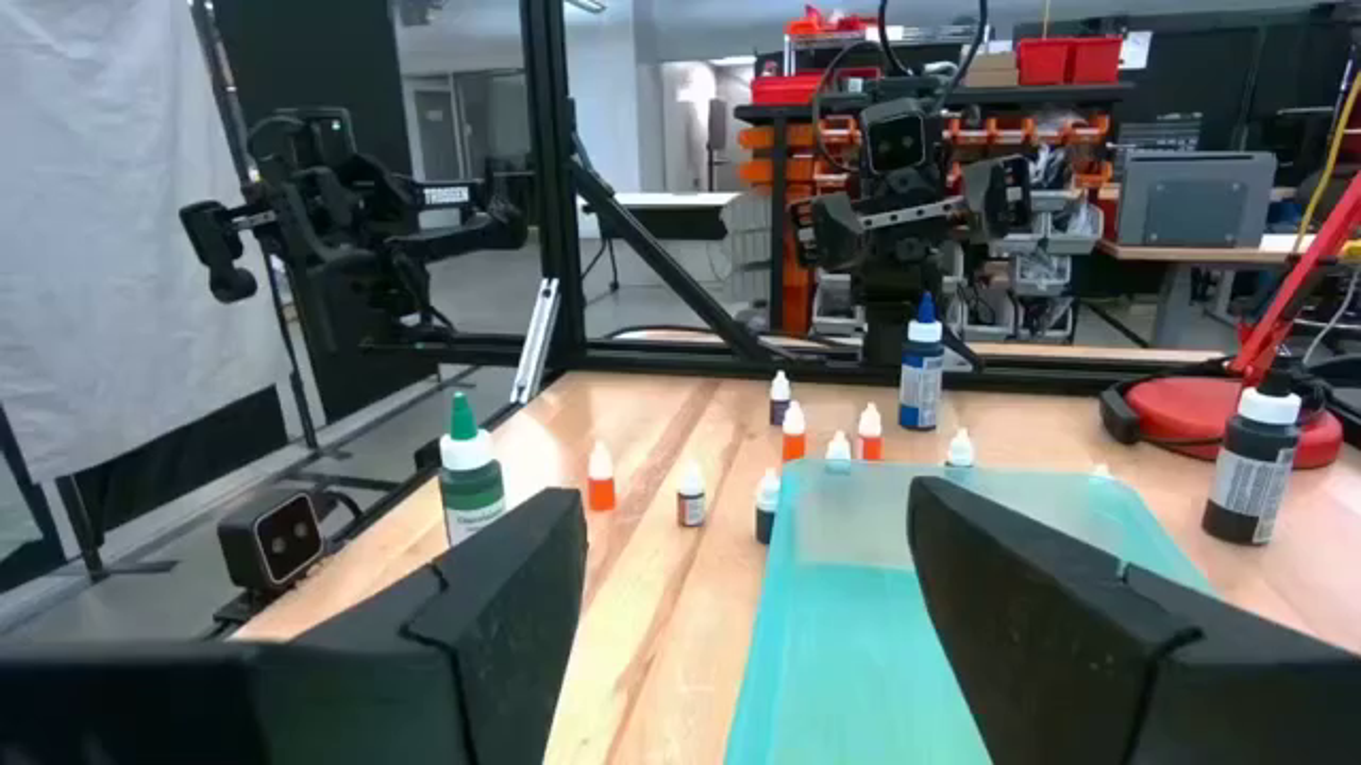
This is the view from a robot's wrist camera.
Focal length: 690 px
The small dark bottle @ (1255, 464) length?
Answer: 108 millimeters
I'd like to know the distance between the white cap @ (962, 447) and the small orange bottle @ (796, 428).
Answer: 123 millimeters
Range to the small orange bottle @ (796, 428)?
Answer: 549 millimeters
